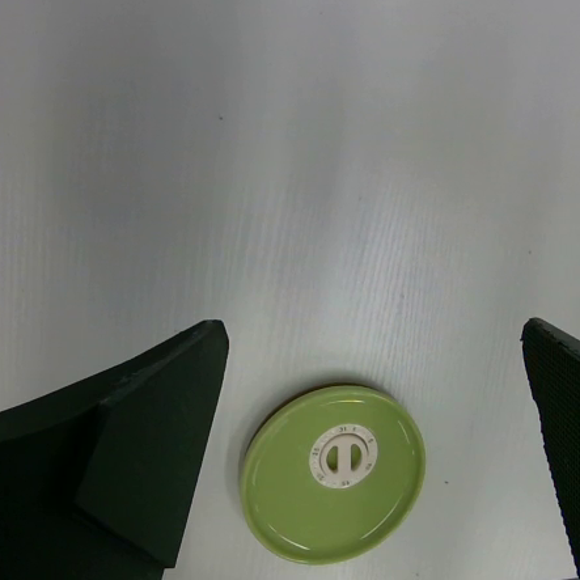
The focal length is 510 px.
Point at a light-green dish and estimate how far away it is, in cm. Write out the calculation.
Pixel: (312, 517)
Opposite edges: (262, 543), (399, 406)
Span in the image = sqrt((399 - 262)^2 + (543 - 406)^2) = 194 px
Actual span: about 11.5 cm
Depth = focal length * actual span / span in the image = 510 * 11.5 / 194 = 30.2 cm
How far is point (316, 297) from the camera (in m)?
0.30
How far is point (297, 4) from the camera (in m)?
0.27
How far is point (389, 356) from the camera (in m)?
0.32
